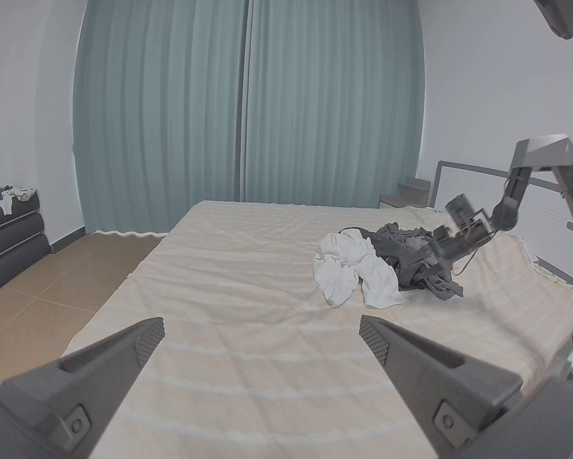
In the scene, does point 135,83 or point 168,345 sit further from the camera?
point 135,83

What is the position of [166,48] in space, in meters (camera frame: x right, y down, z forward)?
(-0.921, -1.457, 1.139)

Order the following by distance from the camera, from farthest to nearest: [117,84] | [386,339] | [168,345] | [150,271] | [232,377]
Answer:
[117,84], [150,271], [168,345], [232,377], [386,339]

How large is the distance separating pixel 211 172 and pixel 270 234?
3.212ft

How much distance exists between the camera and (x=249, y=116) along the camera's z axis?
4.821 feet

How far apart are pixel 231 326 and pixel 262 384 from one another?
0.485ft

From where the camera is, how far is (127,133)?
132.9 centimetres

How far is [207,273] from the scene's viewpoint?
1.959ft

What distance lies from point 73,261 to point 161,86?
156.5 cm

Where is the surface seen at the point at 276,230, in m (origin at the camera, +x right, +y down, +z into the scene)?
(-0.045, 0.007, 0.984)

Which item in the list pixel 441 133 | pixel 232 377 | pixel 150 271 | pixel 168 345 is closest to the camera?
pixel 232 377

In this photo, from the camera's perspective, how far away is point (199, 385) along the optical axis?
0.278m

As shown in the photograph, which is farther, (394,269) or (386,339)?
(394,269)

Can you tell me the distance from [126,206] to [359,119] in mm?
2234

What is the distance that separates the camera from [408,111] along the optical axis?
5.566 feet

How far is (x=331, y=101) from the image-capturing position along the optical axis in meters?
1.547

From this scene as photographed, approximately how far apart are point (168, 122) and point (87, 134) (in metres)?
0.810

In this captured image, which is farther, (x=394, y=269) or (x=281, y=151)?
(x=281, y=151)

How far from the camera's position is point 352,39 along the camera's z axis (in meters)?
1.364

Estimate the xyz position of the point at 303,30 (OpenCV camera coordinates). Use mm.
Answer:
(187, -1613, 1280)

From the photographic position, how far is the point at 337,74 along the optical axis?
1.467m

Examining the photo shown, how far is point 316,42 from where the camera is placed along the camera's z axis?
4.394 feet

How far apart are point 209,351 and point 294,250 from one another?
516 millimetres
